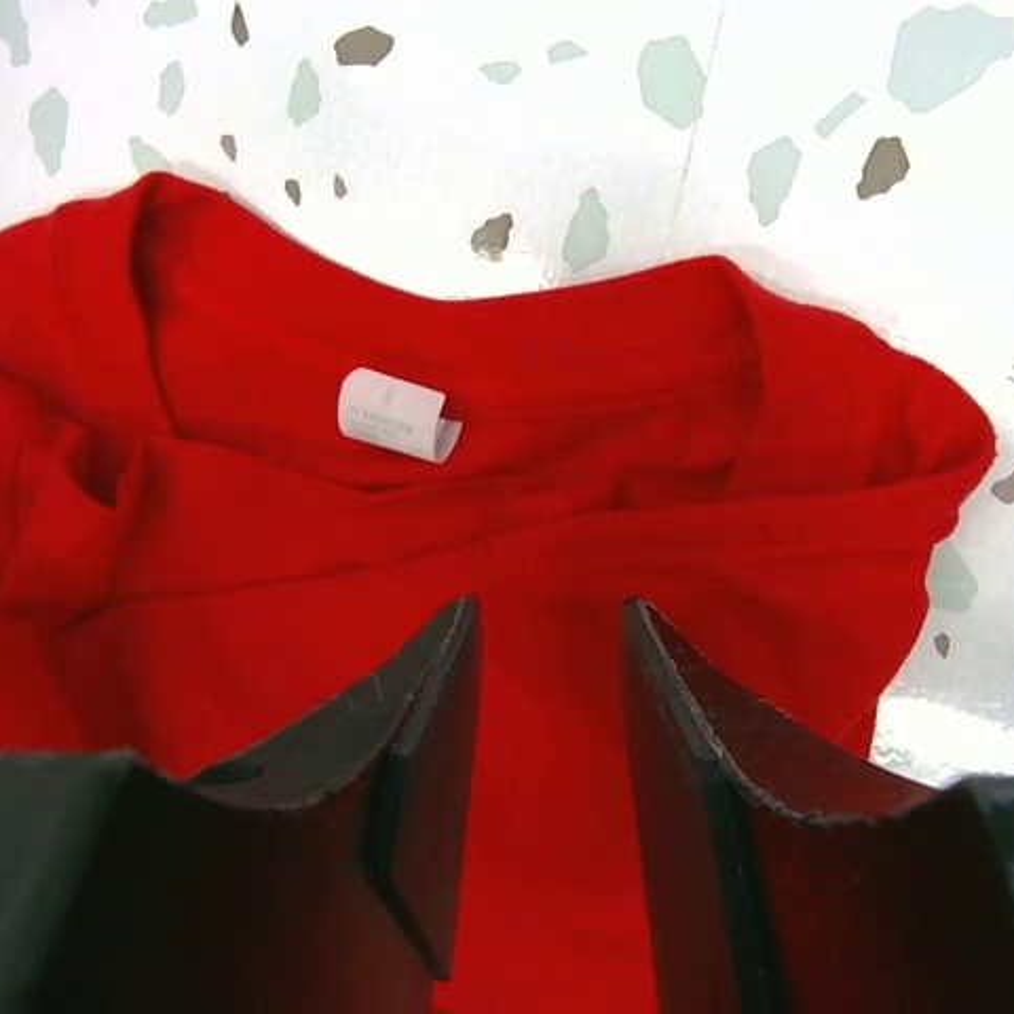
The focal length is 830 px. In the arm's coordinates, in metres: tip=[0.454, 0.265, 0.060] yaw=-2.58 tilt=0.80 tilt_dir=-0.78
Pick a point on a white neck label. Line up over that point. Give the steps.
White neck label: at (391, 412)
Spot straight below the gripper: (576, 594)
Error right in the image ≈ -0.040 m
Error up in the image ≈ 0.038 m
Image right, in the arm's axes = (cos(yaw), sin(yaw)) = (cos(-2.58), sin(-2.58)) = (-0.846, -0.533)
Image up, in the arm's axes = (-sin(yaw), cos(yaw)) = (0.533, -0.846)
Move = error right × image right + error up × image up = -0.040 × (-0.846, -0.533) + 0.038 × (0.533, -0.846) = (0.054, -0.011) m
Target = tip + move = (0.454, 0.265) + (0.054, -0.011) = (0.508, 0.254) m
Length of the move = √(0.054² + (-0.011)²) = 0.055 m
Lined up already (within 0.02 m)? 0.055 ≥ 0.02, so no
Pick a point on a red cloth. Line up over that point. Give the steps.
Red cloth: at (132, 539)
Spot straight below the gripper: (576, 594)
Error right in the image ≈ -0.111 m
Error up in the image ≈ 0.008 m
Image right, in the arm's axes = (cos(yaw), sin(yaw)) = (cos(-2.58), sin(-2.58)) = (-0.846, -0.533)
Image up, in the arm's axes = (-sin(yaw), cos(yaw)) = (0.533, -0.846)
Move = error right × image right + error up × image up = -0.111 × (-0.846, -0.533) + 0.008 × (0.533, -0.846) = (0.098, 0.052) m
Target = tip + move = (0.454, 0.265) + (0.098, 0.052) = (0.552, 0.317) m
Length of the move = √(0.098² + 0.052²) = 0.111 m
Lined up already (within 0.02 m)? 0.111 ≥ 0.02, so no
